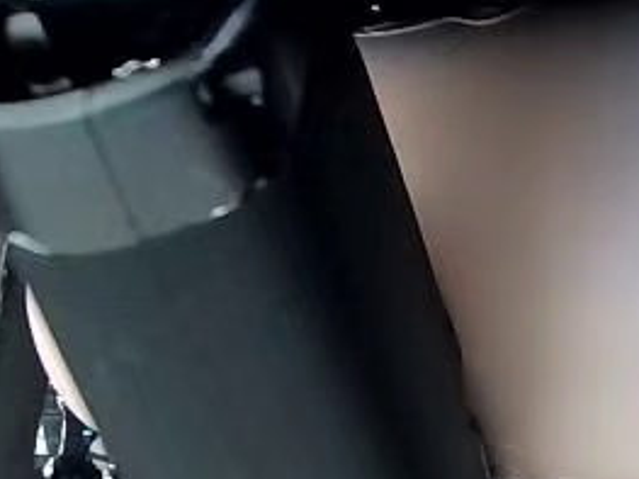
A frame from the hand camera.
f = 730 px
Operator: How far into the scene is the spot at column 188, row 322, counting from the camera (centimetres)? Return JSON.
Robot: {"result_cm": 6.5}
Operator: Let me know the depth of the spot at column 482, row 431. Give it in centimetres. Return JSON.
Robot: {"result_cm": 9.1}
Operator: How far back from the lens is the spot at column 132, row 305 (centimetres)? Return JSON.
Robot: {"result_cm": 6.5}
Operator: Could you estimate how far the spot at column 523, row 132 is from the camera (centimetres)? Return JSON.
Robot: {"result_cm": 8.4}
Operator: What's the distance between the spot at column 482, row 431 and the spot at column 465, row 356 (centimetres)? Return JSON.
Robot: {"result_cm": 1.0}
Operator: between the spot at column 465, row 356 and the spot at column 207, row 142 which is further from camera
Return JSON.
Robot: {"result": "spot at column 465, row 356"}
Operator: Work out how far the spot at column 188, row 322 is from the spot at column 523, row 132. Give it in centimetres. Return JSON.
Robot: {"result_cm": 4.4}
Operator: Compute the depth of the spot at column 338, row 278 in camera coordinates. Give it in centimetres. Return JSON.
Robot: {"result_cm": 6.5}
